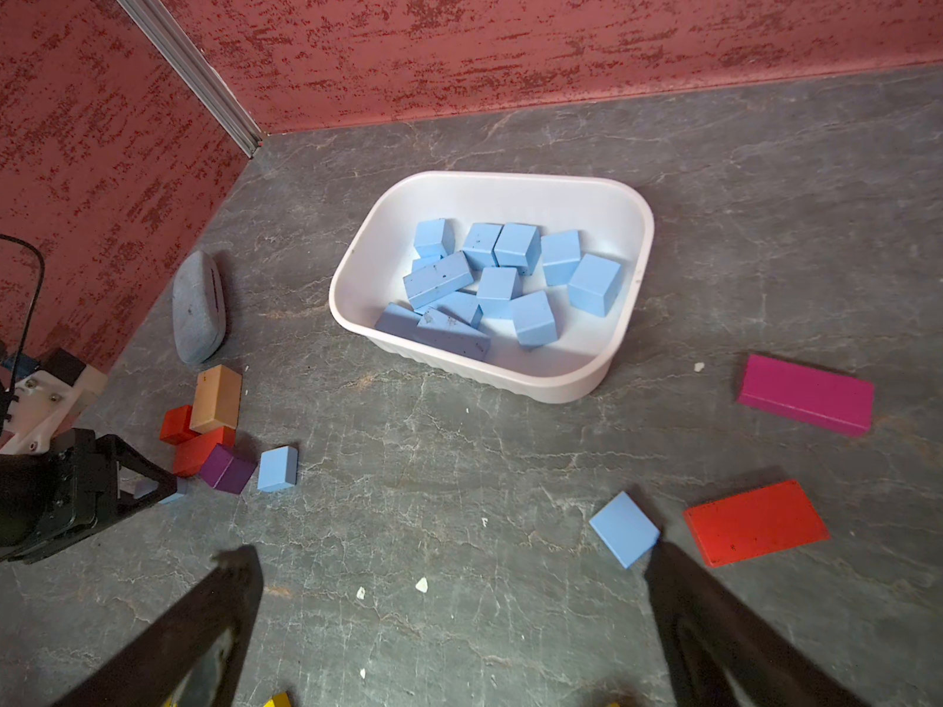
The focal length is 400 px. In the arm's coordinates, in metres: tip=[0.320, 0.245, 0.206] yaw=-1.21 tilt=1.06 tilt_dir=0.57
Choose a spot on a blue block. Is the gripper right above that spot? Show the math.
Blue block: pixel (627, 531)
Spot straight below the gripper: (560, 598)
Offset right in the picture ≈ 0.045 m
Offset up in the picture ≈ 0.032 m
Picture right, in the arm's axes = (cos(yaw), sin(yaw)) = (cos(-1.21), sin(-1.21)) = (0.353, -0.936)
Picture up, in the arm's axes = (-sin(yaw), cos(yaw)) = (0.936, 0.353)
Move = offset right · picture right + offset up · picture up = 0.045 · (0.353, -0.936) + 0.032 · (0.936, 0.353) = (0.046, -0.031) m
Goal = tip + move = (0.320, 0.245) + (0.046, -0.031) = (0.366, 0.214) m
Length of the move = √(0.046² + (-0.031)²) = 0.055 m
Lined up (within 0.02 m)? 0.055 ≥ 0.02, so no
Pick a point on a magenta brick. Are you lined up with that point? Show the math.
Magenta brick: pixel (823, 399)
Spot straight below the gripper: (560, 598)
Offset right in the picture ≈ 0.167 m
Offset up in the picture ≈ 0.093 m
Picture right, in the arm's axes = (cos(yaw), sin(yaw)) = (cos(-1.21), sin(-1.21)) = (0.353, -0.936)
Picture up, in the arm's axes = (-sin(yaw), cos(yaw)) = (0.936, 0.353)
Move = offset right · picture right + offset up · picture up = 0.167 · (0.353, -0.936) + 0.093 · (0.936, 0.353) = (0.146, -0.123) m
Goal = tip + move = (0.320, 0.245) + (0.146, -0.123) = (0.466, 0.122) m
Length of the move = √(0.146² + (-0.123)²) = 0.191 m
Lined up (within 0.02 m)? 0.191 ≥ 0.02, so no
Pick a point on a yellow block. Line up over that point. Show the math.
Yellow block: pixel (218, 384)
Spot straight below the gripper: (560, 598)
Offset right in the picture ≈ -0.305 m
Offset up in the picture ≈ 0.173 m
Picture right, in the arm's axes = (cos(yaw), sin(yaw)) = (cos(-1.21), sin(-1.21)) = (0.353, -0.936)
Picture up, in the arm's axes = (-sin(yaw), cos(yaw)) = (0.936, 0.353)
Move = offset right · picture right + offset up · picture up = -0.305 · (0.353, -0.936) + 0.173 · (0.936, 0.353) = (0.054, 0.347) m
Goal = tip + move = (0.320, 0.245) + (0.054, 0.347) = (0.374, 0.592) m
Length of the move = √(0.054² + 0.347²) = 0.351 m
Lined up before moving (within 0.02 m)? 0.351 ≥ 0.02, so no
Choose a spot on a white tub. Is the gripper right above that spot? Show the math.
White tub: pixel (430, 200)
Spot straight below the gripper: (560, 598)
Offset right in the picture ≈ -0.074 m
Offset up in the picture ≈ 0.314 m
Picture right, in the arm's axes = (cos(yaw), sin(yaw)) = (cos(-1.21), sin(-1.21)) = (0.353, -0.936)
Picture up, in the arm's axes = (-sin(yaw), cos(yaw)) = (0.936, 0.353)
Move = offset right · picture right + offset up · picture up = -0.074 · (0.353, -0.936) + 0.314 · (0.936, 0.353) = (0.268, 0.180) m
Goal = tip + move = (0.320, 0.245) + (0.268, 0.180) = (0.588, 0.425) m
Length of the move = √(0.268² + 0.180²) = 0.323 m
Lined up (within 0.02 m)? 0.323 ≥ 0.02, so no
